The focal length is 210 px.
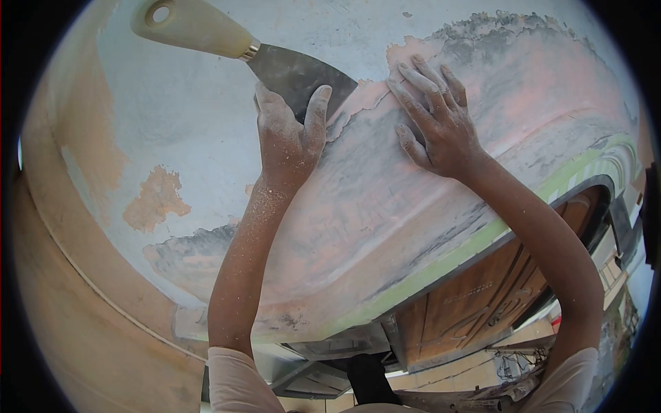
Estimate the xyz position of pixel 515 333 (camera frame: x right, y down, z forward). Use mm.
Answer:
(2108, 1392, 1497)

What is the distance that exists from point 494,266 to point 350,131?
0.79 m

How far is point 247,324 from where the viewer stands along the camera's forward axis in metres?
0.25

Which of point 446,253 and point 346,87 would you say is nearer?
point 346,87

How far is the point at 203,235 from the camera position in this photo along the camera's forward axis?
320 mm

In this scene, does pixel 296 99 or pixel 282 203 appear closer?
pixel 296 99

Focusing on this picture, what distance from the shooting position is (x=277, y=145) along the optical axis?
0.548ft

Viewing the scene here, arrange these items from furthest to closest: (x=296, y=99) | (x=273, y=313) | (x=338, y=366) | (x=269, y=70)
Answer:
(x=338, y=366) > (x=273, y=313) > (x=296, y=99) > (x=269, y=70)

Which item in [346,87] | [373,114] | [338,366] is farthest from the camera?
[338,366]

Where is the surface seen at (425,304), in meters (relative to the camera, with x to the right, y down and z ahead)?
(0.370, 0.368, 0.764)

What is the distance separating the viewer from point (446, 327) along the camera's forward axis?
105.3 centimetres

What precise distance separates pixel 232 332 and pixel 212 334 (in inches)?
1.54

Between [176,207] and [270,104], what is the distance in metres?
0.26

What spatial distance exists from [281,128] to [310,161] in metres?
0.04

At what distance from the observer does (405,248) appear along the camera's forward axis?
0.976 feet

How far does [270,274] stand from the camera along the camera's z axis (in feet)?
1.28

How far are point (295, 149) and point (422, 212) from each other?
218 millimetres

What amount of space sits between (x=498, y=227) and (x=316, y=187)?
0.24 m

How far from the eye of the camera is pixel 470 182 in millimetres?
217

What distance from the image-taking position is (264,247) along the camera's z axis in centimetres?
22.7

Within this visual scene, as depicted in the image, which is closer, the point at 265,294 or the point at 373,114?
the point at 373,114

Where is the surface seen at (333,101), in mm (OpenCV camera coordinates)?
(-3, -115, 191)

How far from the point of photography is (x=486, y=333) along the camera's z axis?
158.9 centimetres
